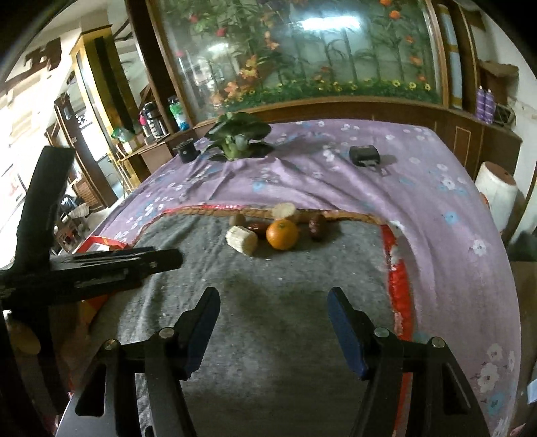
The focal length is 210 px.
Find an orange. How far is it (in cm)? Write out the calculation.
Location: (282, 232)
Opposite edges: (266, 234), (298, 234)
Span in the image = 298 - 266 = 32 px
True span ≈ 3.4 cm
Depth = focal length * true span / span in the image = 210 * 3.4 / 32 = 22.3 cm
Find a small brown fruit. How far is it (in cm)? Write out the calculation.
Location: (318, 223)
Opposite edges: (316, 214), (320, 240)
Span in the image = sqrt((320 - 316)^2 + (240 - 214)^2) = 26 px
True span ≈ 2.9 cm
Depth = focal length * true span / span in the image = 210 * 2.9 / 26 = 23.4 cm
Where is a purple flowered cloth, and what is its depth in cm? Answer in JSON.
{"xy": [321, 169], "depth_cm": 34.0}
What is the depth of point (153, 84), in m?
1.130
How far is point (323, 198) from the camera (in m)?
0.274
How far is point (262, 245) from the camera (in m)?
0.237
